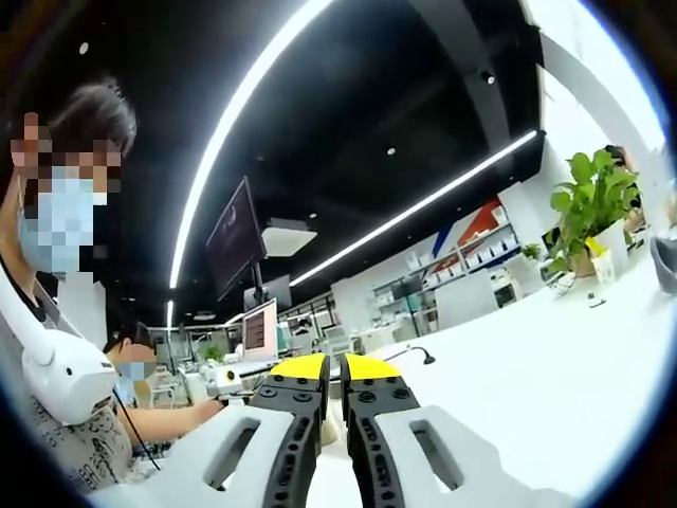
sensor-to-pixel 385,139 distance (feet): 9
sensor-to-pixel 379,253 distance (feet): 19
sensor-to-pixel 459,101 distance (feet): 7
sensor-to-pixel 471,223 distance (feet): 15
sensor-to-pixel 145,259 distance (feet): 10
